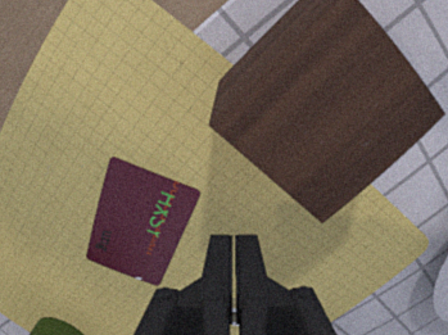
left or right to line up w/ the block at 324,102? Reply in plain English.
It's right for the block at 324,102.

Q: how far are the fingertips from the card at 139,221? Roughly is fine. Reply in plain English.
My estimate: 84 millimeters.

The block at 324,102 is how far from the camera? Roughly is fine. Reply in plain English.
Around 106 millimeters.

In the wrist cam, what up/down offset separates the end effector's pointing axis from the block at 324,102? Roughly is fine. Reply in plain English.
It's 64 millimeters up.

